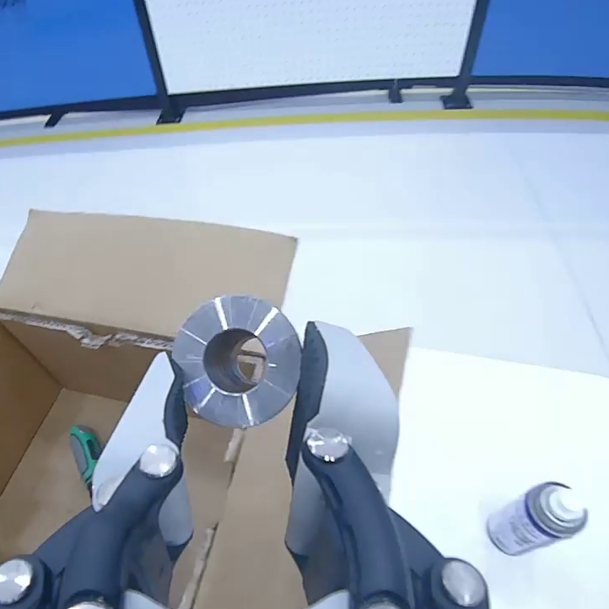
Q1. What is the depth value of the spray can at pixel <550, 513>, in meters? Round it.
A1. 0.30 meters

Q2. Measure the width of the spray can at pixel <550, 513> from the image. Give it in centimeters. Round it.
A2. 5 centimeters

